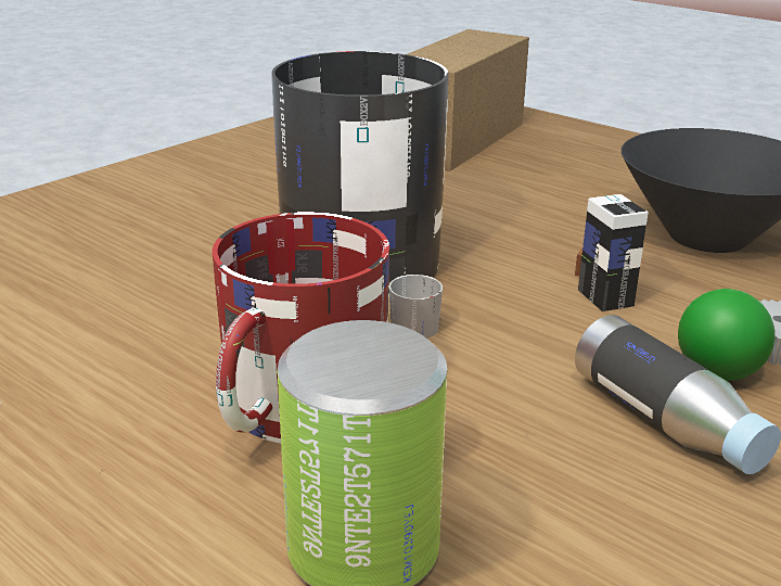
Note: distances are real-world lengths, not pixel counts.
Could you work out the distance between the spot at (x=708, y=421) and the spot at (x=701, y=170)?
38.5cm.

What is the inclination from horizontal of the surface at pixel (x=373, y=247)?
90°.

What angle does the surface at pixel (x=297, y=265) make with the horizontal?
89°.

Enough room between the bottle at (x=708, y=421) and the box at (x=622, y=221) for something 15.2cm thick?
No.

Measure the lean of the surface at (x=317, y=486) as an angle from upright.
0°.

